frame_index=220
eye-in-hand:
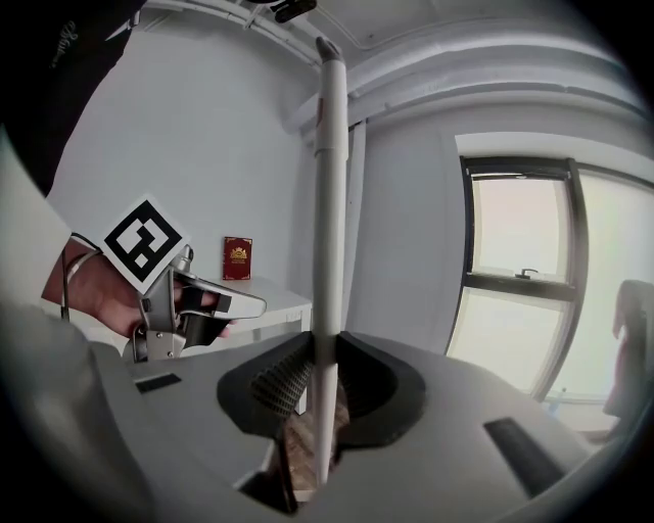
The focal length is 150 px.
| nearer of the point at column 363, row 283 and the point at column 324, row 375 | the point at column 324, row 375 |
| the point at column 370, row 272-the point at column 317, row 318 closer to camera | the point at column 317, row 318 |
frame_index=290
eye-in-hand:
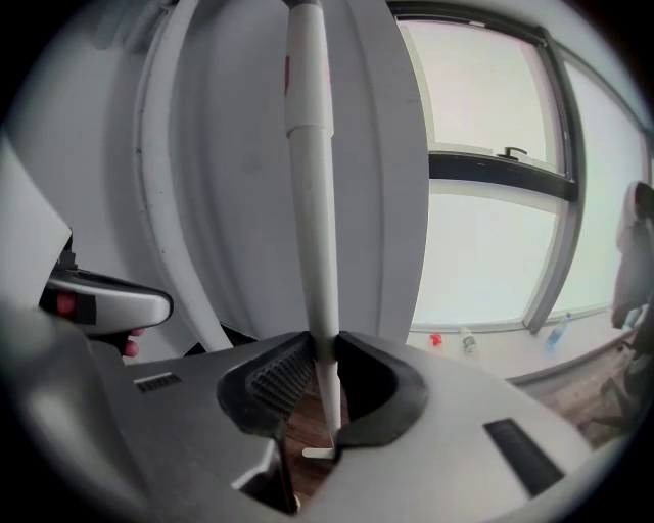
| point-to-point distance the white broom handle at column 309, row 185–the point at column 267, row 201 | 39.9 cm |
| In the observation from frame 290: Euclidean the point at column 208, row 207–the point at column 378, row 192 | 62.5 cm |
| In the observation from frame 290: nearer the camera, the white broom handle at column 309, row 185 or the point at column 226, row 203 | the white broom handle at column 309, row 185 |
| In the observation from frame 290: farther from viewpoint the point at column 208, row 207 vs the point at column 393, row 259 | the point at column 208, row 207 |
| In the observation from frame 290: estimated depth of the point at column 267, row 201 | 41.3 cm |
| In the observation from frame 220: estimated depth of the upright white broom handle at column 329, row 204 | 9.4 cm |
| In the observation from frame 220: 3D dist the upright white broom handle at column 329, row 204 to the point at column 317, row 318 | 7.4 cm |
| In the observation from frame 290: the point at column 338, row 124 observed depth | 27.2 cm |
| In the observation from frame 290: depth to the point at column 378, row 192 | 30.7 cm |
